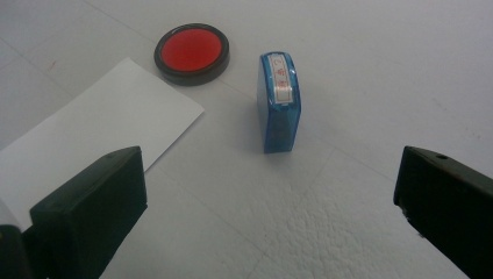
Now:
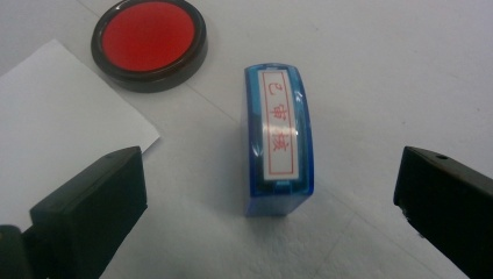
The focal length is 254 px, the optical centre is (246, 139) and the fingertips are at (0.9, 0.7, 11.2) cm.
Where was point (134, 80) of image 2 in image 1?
[184, 77]
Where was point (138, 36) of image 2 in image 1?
[185, 50]
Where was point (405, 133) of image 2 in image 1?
[366, 99]
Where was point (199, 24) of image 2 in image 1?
[224, 42]
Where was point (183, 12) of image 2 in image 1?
[213, 35]
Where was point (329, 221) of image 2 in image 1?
[318, 153]
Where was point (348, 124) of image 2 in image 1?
[327, 96]
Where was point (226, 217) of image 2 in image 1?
[251, 155]
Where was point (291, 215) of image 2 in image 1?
[294, 151]
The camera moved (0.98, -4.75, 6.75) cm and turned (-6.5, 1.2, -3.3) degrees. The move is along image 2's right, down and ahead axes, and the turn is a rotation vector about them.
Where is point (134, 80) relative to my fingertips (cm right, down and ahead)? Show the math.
Same point in image 1: (184, 77)
Lens distortion: small
Corrected for the turn = (184, 77) rotated by (6.5, -1.2, 3.3) degrees = (181, 41)
Shift in x = 181 - 134 = 47 px
Pixels from centre = 181 - 246 = -65 px
Depth = (focal length * move right - pixels from centre * move ahead) / shift = (254 * 0.98 - (-65) * 6.75) / 47 = (248.92 - (-438.75)) / 47 = 687.67 / 47 = 14.6 cm
Right of the camera = (x - centre x) * depth / focal length = (134 - 246) * 14.6 / 254 = -6.4 cm
Down from the camera = (y - centre y) * depth / focal length = (80 - 139) * 14.6 / 254 = -3.4 cm
Offset = (right, down, depth) - fingertips = (-6.4, -3.4, 14.6) - (0.9, 0.7, 11.2) = (-7.3, -4.1, 3.4) cm
If I closed now, would that point be between the fingertips? no
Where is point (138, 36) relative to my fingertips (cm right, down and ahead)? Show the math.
Same point in image 1: (185, 50)
Lens distortion: small
Corrected for the turn = (185, 50) rotated by (6.5, -1.2, 3.3) degrees = (183, 12)
Shift in x = 183 - 138 = 45 px
Pixels from centre = 183 - 246 = -63 px
Depth = (focal length * move right - pixels from centre * move ahead) / shift = (254 * 0.98 - (-63) * 6.75) / 45 = (248.92 - (-425.25)) / 45 = 674.17 / 45 = 15.0 cm
Right of the camera = (x - centre x) * depth / focal length = (138 - 246) * 15.0 / 254 = -6.4 cm
Down from the camera = (y - centre y) * depth / focal length = (36 - 139) * 15.0 / 254 = -6.1 cm
Offset = (right, down, depth) - fingertips = (-6.4, -6.1, 15.0) - (0.9, 0.7, 11.2) = (-7.3, -6.8, 3.8) cm
If I closed now, would that point be between the fingertips? no
